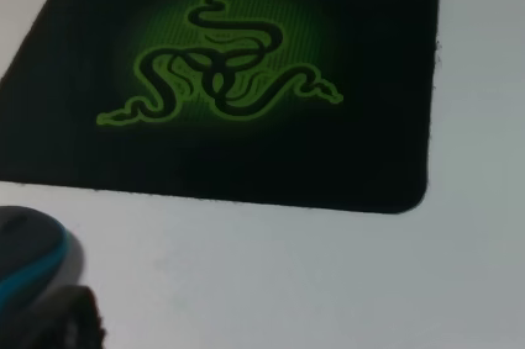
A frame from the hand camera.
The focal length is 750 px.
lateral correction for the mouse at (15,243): left
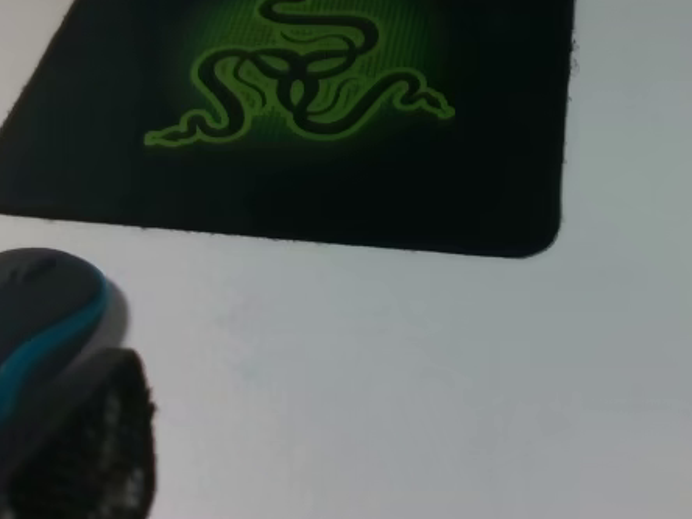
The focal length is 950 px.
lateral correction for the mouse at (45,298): left
